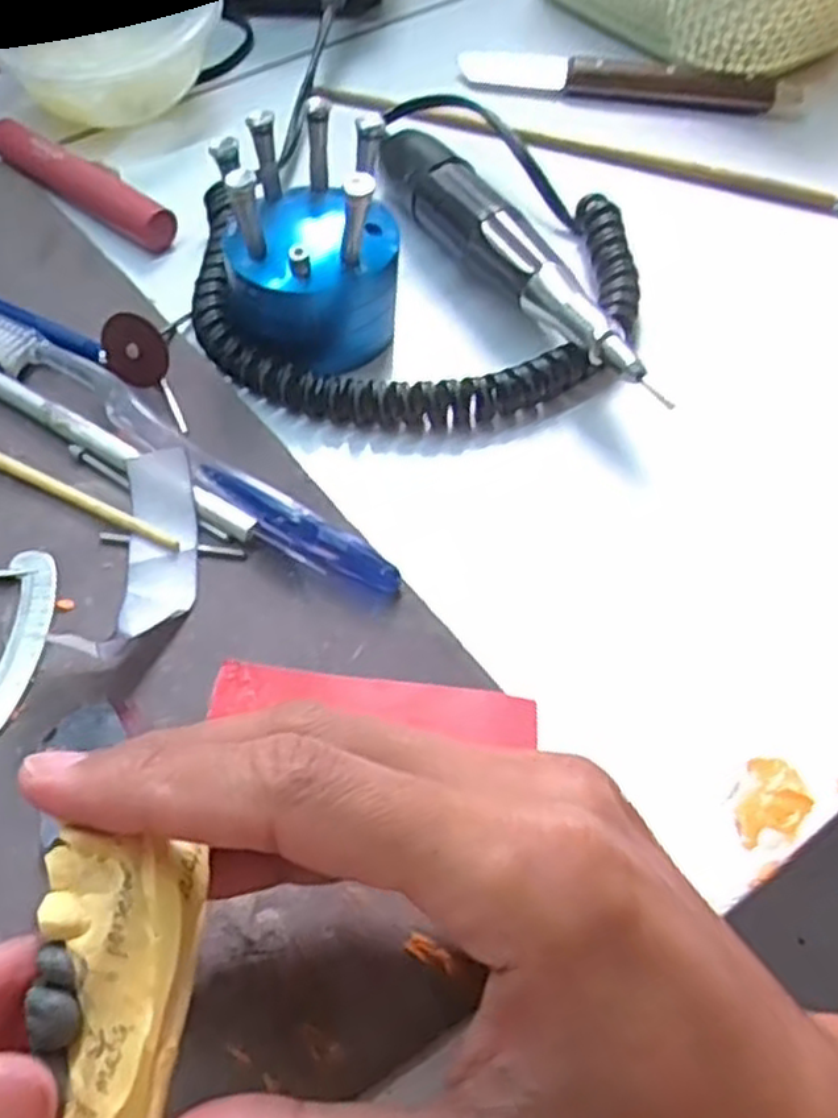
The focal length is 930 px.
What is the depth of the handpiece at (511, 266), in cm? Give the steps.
Endpoints: (383, 139), (670, 406)
Real size ~ 14.0 cm
Size in pixels = sqrt((670 - 383)**2 + (406 - 139)**2) = 392 px
Depth = focal length * real size / size in pixels = 930 * 14.0 / 392 = 33.2 cm
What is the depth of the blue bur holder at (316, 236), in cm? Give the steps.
Endpoints: (314, 96), (344, 374)
Real size ~ 9.4 cm
Size in pixels = sqrt((344 - 314)**2 + (374 - 96)**2) = 280 px
Depth = focal length * real size / size in pixels = 930 * 9.4 / 280 = 31.2 cm
